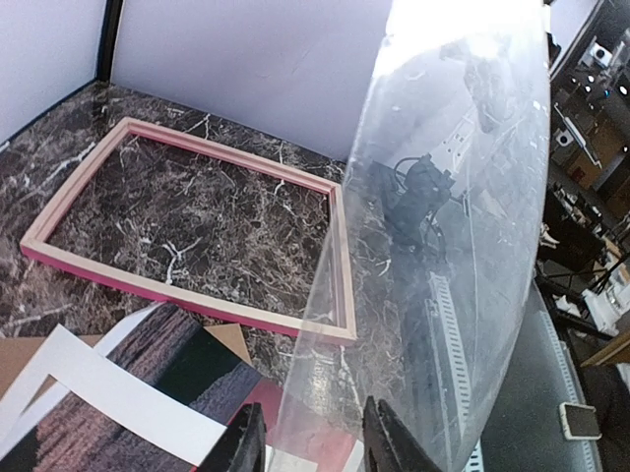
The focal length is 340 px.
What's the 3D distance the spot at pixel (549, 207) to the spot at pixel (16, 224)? ~4030 mm
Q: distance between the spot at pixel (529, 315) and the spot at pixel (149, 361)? ~757 mm
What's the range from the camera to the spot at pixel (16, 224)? ~326 mm
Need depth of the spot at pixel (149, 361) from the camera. ~302 mm
